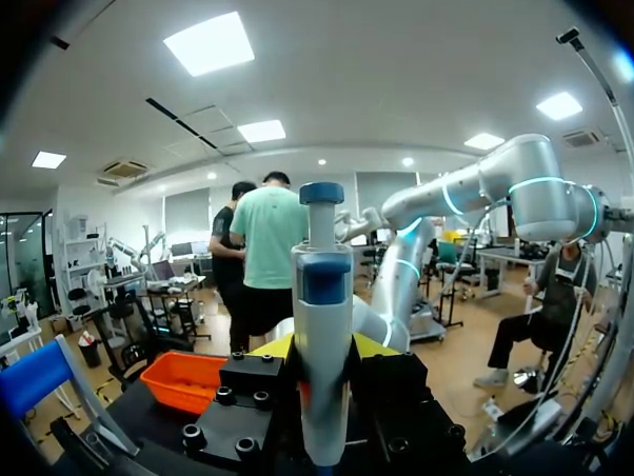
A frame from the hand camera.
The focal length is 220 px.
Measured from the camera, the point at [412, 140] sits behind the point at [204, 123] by 105 cm.
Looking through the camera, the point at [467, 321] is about 208 cm away.
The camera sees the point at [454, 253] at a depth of 214 cm.
